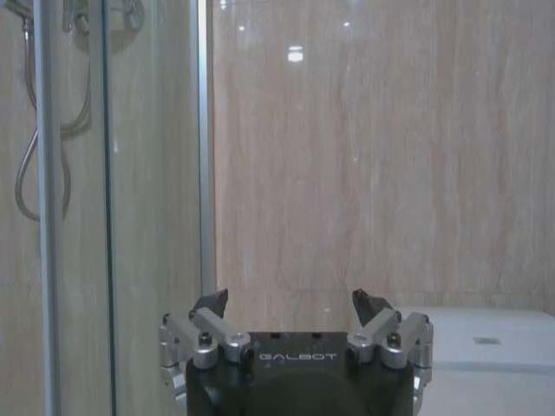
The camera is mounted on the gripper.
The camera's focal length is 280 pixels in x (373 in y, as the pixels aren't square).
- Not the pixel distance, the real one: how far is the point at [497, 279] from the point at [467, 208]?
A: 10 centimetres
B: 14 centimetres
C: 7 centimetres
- B
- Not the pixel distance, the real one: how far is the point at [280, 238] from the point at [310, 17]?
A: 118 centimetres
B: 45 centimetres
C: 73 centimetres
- B
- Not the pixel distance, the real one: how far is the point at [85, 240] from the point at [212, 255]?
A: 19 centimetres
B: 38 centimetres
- B
